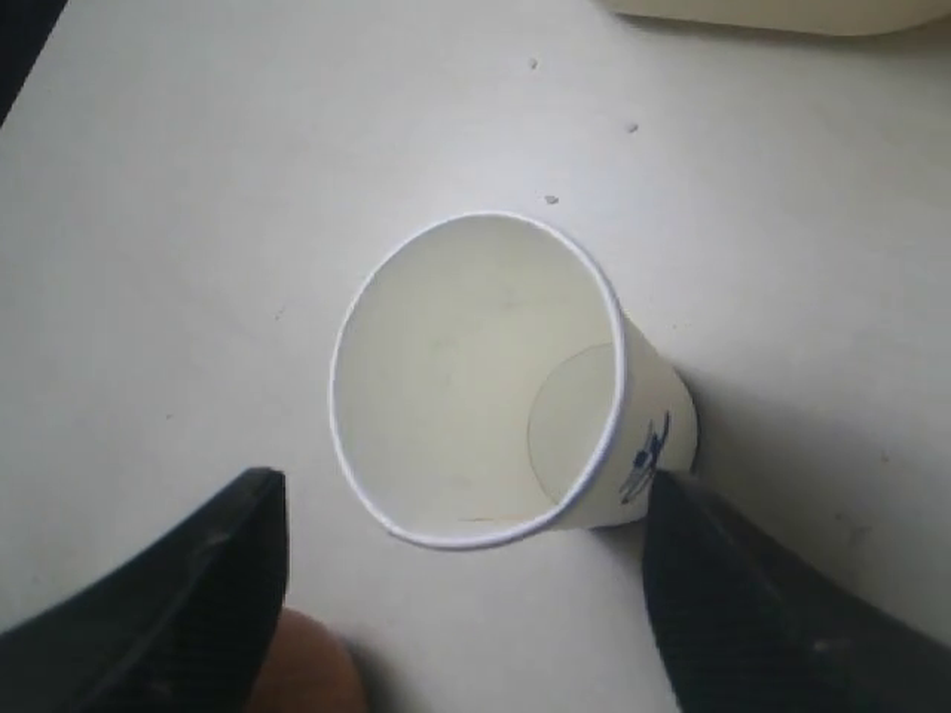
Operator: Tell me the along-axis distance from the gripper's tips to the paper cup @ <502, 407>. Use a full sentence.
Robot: Projected onto the approach axis, the distance from the fingertips to the paper cup @ <502, 407> comes to 0.106 metres.
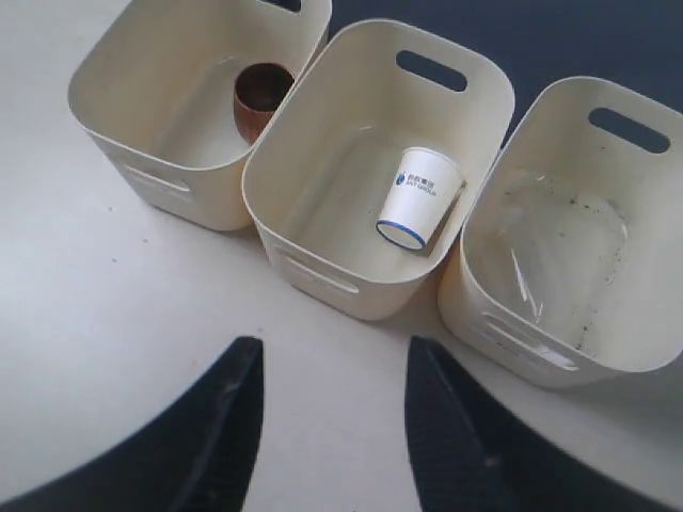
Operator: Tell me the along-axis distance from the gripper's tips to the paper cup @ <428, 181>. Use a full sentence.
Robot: Projected onto the approach axis, the distance from the fingertips to the paper cup @ <428, 181> comes to 0.391 metres.
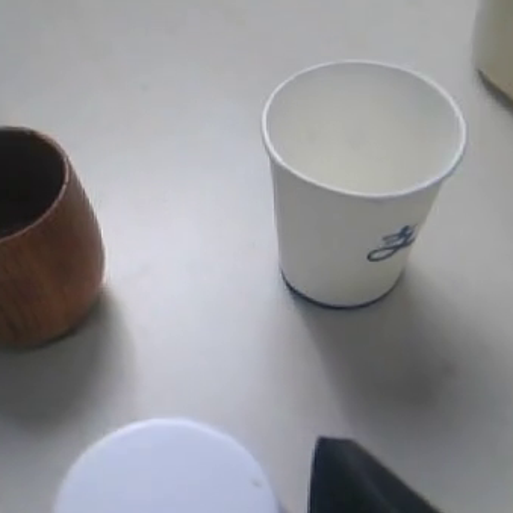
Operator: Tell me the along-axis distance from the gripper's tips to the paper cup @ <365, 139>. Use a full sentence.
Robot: Projected onto the approach axis, the distance from the fingertips to the paper cup @ <365, 139> comes to 0.221 metres.
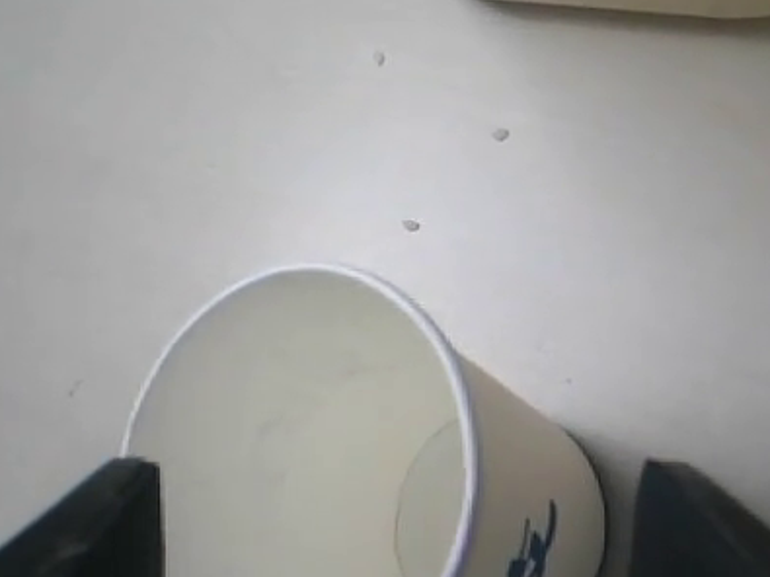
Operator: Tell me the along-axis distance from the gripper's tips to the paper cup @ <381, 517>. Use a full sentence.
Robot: Projected onto the approach axis, the distance from the fingertips to the paper cup @ <381, 517> comes to 0.103 metres.
